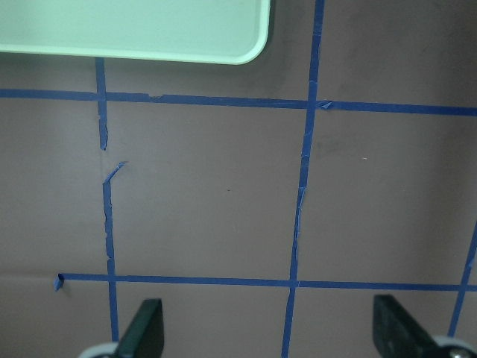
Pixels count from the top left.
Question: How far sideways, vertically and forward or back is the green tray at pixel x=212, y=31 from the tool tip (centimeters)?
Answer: left by 4.4, up by 19.8, forward by 24.3

